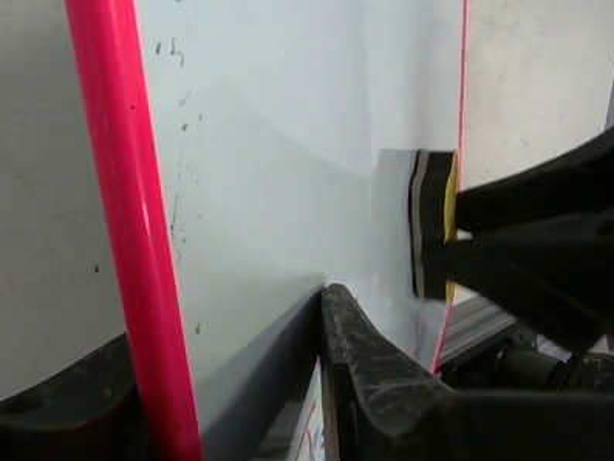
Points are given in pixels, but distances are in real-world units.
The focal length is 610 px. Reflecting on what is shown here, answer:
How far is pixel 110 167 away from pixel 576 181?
0.248m

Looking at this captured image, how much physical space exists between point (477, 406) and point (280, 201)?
0.084m

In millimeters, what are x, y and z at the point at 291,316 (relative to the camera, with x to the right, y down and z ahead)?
(-3, 18, 131)

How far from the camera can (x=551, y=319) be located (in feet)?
0.876

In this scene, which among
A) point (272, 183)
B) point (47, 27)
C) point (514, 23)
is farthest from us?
point (514, 23)

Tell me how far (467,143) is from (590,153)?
22.0 centimetres

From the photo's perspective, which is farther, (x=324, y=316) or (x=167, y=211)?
(x=324, y=316)

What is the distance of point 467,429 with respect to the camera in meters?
0.040

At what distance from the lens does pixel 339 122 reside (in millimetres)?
156

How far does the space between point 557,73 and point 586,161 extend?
1.203ft

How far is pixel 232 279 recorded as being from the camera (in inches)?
4.03

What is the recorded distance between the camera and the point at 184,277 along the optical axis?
0.086 metres

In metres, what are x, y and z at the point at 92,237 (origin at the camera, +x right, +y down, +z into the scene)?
(-0.092, 0.003, 0.256)

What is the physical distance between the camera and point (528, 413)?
0.036 meters

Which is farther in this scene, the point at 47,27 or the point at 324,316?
the point at 47,27

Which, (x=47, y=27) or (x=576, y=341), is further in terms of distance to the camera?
(x=576, y=341)

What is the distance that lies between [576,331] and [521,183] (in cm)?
6.9

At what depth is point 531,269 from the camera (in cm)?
25.8

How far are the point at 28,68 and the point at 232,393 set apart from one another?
0.563ft

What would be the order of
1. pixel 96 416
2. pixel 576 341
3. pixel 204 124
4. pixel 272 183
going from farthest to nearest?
pixel 576 341, pixel 272 183, pixel 204 124, pixel 96 416

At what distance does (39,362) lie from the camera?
25.0cm

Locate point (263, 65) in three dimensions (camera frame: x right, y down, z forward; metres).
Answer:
(-0.008, -0.030, 0.110)

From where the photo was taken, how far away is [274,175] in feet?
0.388
